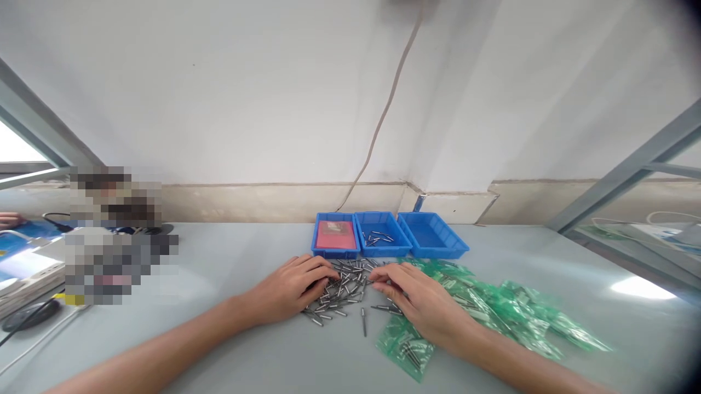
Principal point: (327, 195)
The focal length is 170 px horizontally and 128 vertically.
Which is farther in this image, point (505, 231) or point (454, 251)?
point (505, 231)

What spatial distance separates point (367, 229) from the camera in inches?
18.09

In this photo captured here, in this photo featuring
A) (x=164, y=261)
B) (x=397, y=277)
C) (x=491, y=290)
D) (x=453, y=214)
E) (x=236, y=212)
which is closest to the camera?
(x=397, y=277)

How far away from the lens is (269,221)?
1.838 feet

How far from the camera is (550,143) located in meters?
0.43

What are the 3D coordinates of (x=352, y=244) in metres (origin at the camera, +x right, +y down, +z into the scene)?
(0.051, 0.134, 0.355)

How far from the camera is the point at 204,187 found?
0.52 m

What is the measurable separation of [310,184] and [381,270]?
336 millimetres

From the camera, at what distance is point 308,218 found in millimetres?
550

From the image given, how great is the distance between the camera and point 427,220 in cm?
45.7

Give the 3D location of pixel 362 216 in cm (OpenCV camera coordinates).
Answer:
(9.4, 7.3, 46.3)

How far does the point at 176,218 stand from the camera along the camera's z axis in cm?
58.9

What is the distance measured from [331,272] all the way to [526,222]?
75.9 cm

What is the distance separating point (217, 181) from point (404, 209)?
1.867 ft

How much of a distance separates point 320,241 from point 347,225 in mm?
91

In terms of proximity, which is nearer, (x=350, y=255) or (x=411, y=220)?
(x=350, y=255)

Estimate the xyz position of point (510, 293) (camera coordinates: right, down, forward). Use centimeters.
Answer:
(31.1, 22.2, 29.4)

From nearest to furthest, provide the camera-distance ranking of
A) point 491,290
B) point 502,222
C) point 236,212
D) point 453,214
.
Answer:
point 491,290, point 453,214, point 236,212, point 502,222

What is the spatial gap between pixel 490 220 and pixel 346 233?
57.0 cm

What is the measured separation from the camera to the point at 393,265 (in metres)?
0.26

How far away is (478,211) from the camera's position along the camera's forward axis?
454mm

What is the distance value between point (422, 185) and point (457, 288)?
0.28 meters

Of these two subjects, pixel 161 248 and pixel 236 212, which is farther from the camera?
pixel 236 212
